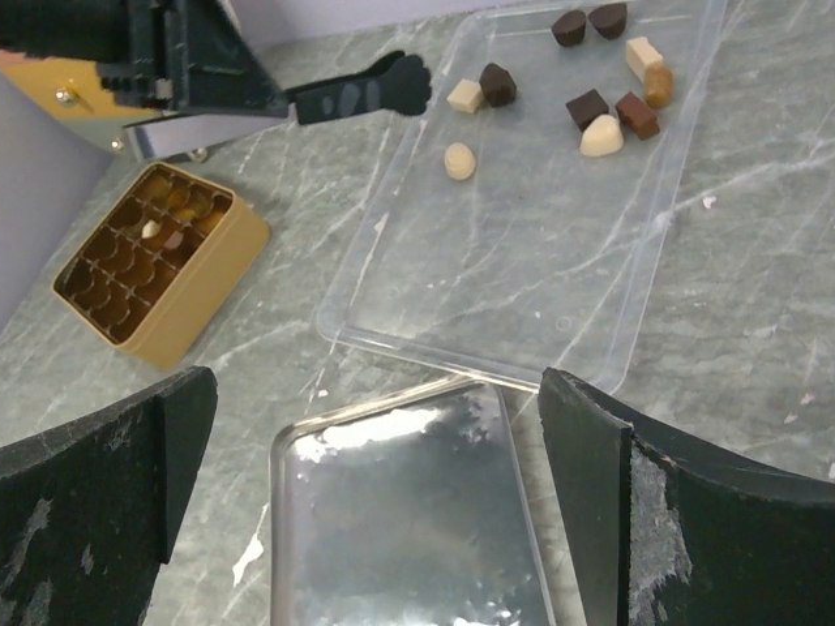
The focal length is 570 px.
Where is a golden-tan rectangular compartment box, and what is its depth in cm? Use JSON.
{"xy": [154, 270], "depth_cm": 54.6}
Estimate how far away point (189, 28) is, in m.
0.296
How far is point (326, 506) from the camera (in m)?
0.403
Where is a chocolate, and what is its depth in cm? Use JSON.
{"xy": [569, 26], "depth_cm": 50.7}
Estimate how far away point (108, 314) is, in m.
0.547
